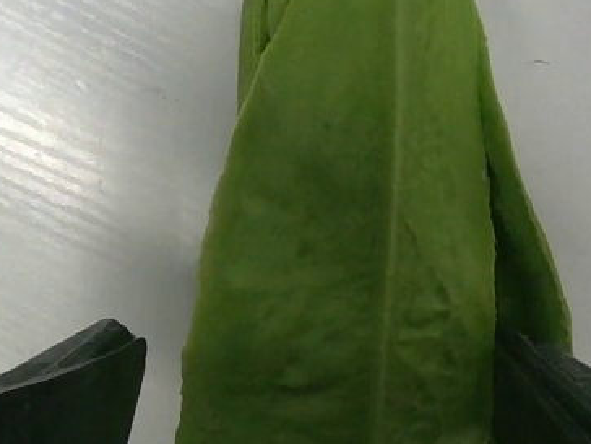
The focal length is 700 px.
Looking through the camera, the surface at (315,139) is about one hundred twenty-four millimetres away.
Between the surface at (484,435) and the surface at (426,174), the distance is fifty-two millimetres.
The surface at (484,435) appears at a camera distance of one hundred thirty-two millimetres.
Along the camera's viewing axis, the surface at (370,269) is one hundred twenty-two millimetres out.
The 3D distance between the surface at (549,88) and the surface at (370,269) comes to eighty-six millimetres.
The depth of the surface at (8,142) is one hundred seventy millimetres.
